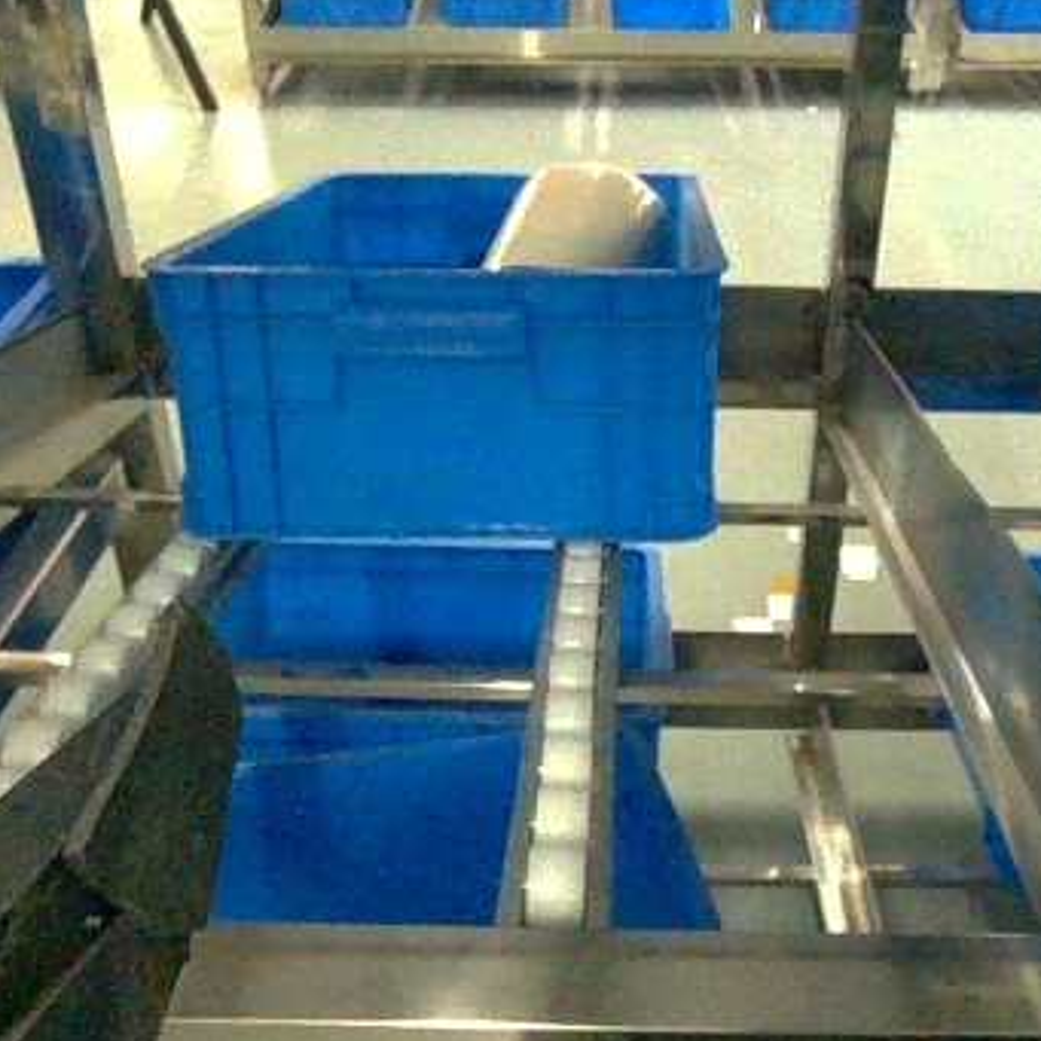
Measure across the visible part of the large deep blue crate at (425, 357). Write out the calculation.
Real span ≈ 30.2 cm
Edges: (172, 357), (715, 357)
Span in pixels = 715 - 172 = 543 px
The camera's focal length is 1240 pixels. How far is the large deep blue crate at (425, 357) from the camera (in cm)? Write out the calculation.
Distance = focal length × real span / span in pixels = 1240 × 30.2 / 543 = 69.0 cm
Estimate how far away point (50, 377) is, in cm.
98.7
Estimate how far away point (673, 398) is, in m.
0.696
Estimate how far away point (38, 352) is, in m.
0.974
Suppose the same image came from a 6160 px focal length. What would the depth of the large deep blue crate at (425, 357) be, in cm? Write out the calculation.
Distance = focal length × real span / span in pixels = 6160 × 30.2 / 543 = 342.6 cm
